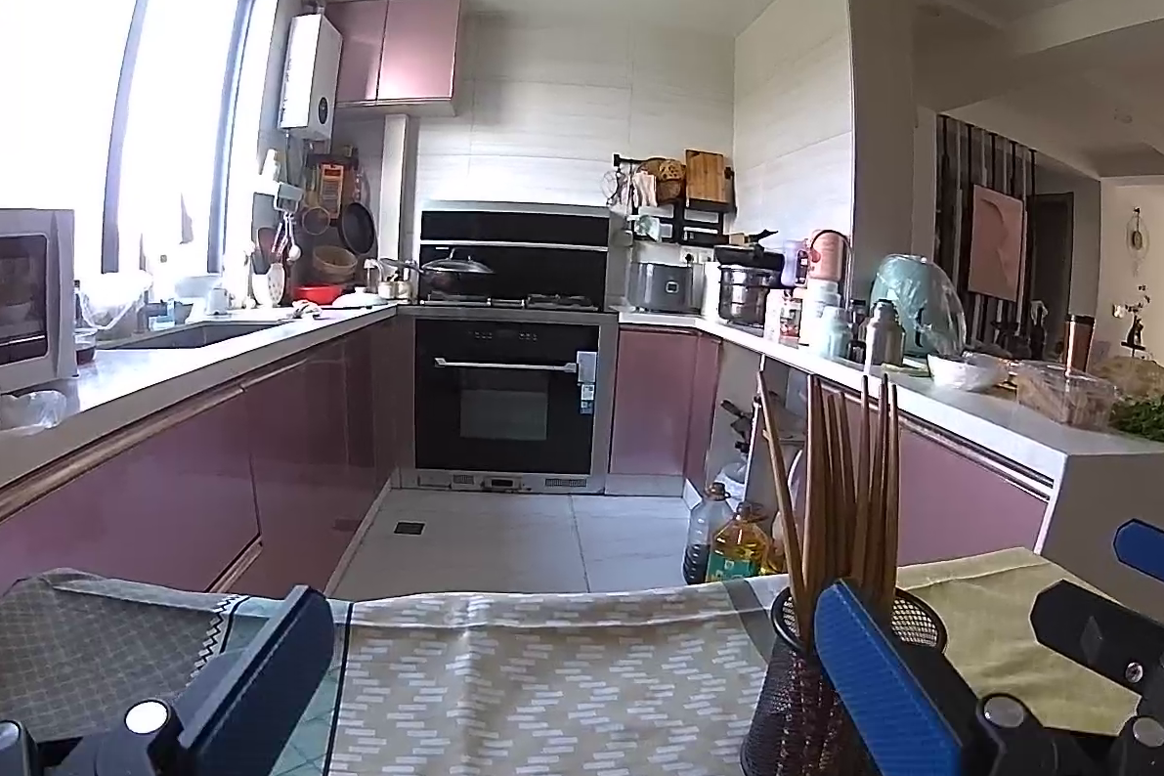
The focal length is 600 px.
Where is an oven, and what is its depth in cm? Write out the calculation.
Location: (512, 386)
Endpoints: (415, 396), (610, 403)
Span in the image = √((610 − 415)² + (403 − 396)²) = 195 px
True span ≈ 81.0 cm
Distance = focal length × true span ÷ span in the image = 600 × 81.0 ÷ 195 = 249.2 cm
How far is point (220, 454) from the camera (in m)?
0.915
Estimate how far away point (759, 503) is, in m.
1.844
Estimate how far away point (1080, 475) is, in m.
0.600
